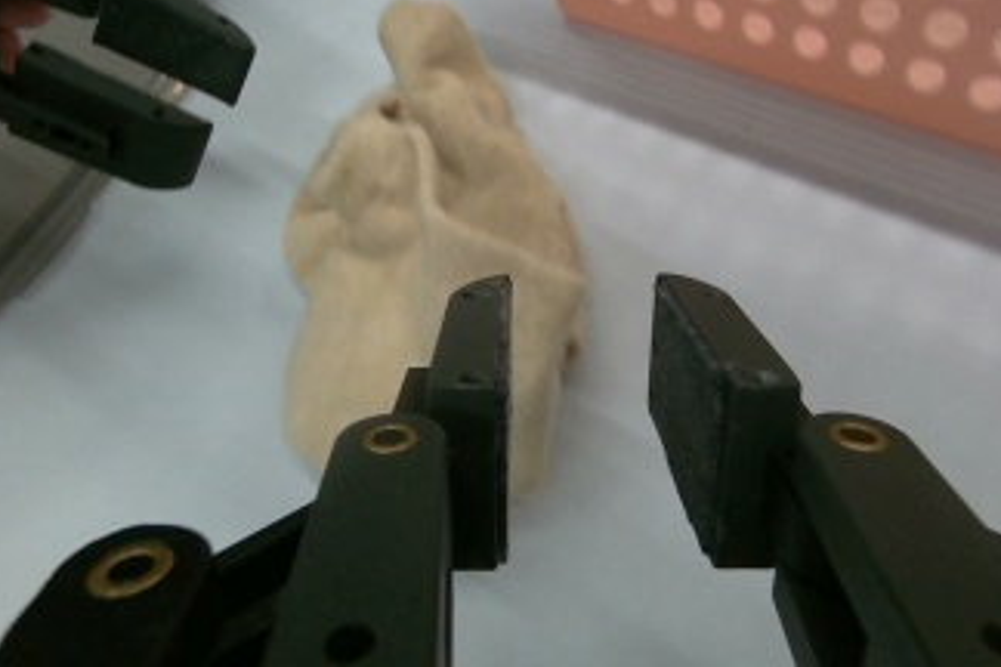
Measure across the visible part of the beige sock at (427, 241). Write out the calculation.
True size ~ 8.8 cm
Opposite edges: (287, 221), (578, 263)
Size in the image = sqrt((578 - 287)**2 + (263 - 221)**2) = 294 px
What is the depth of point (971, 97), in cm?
16.6
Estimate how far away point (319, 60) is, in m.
0.25
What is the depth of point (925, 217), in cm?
17.7
